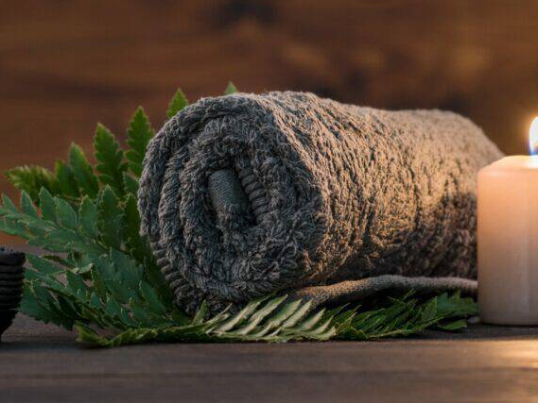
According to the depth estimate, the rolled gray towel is 82 centimetres from the camera.
